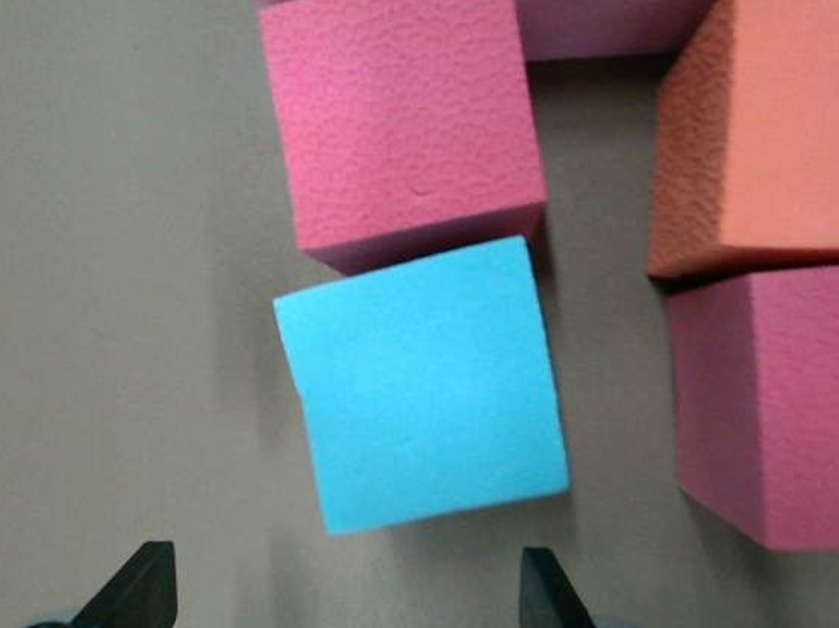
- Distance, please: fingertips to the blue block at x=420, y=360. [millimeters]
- approximately 69 mm
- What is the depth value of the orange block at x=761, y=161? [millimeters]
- approximately 125 mm
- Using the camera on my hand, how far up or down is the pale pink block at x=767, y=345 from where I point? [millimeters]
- up by 68 mm
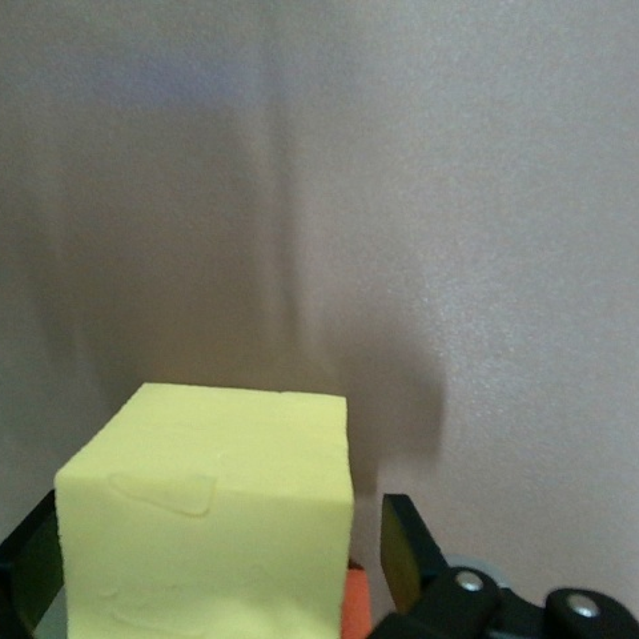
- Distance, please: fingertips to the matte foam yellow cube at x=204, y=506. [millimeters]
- approximately 65 mm
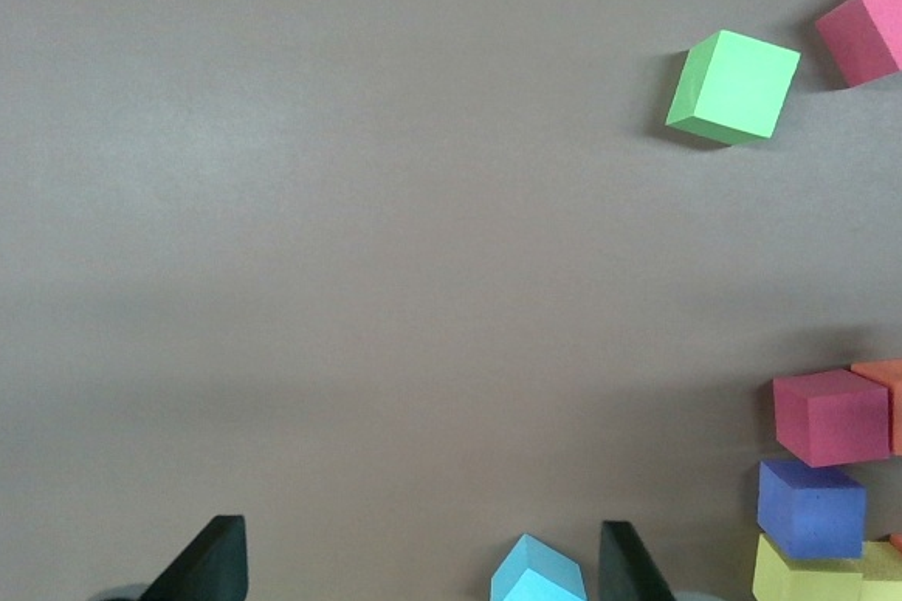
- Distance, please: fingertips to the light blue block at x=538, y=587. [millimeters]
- approximately 388 mm
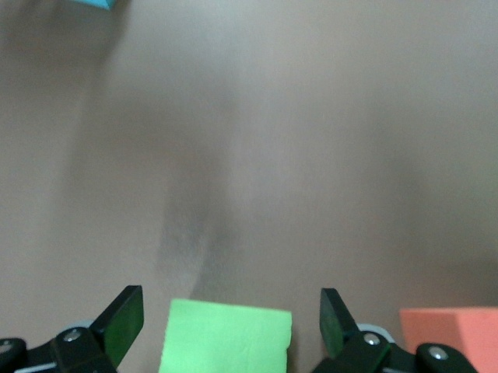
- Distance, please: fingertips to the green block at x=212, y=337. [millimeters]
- approximately 24 mm
